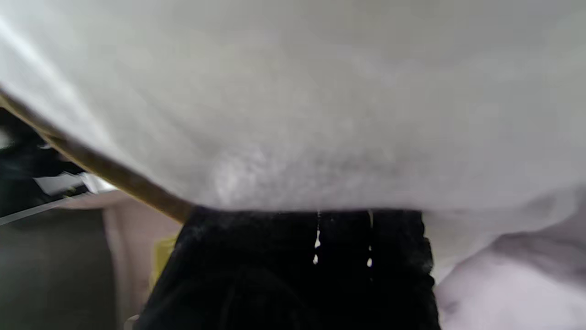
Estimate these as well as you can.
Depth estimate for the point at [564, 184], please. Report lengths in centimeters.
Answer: 10
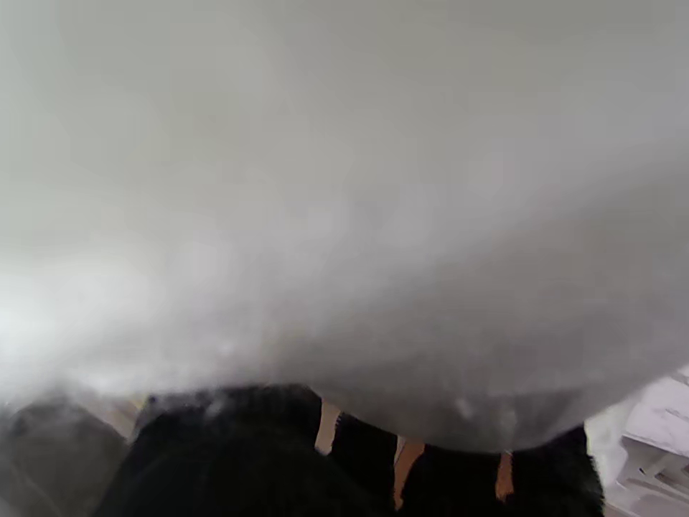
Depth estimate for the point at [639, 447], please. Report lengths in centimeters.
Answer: 40
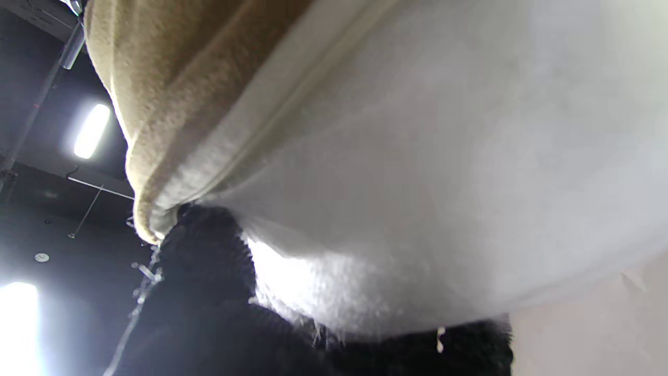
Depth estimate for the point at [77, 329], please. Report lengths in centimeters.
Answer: 263
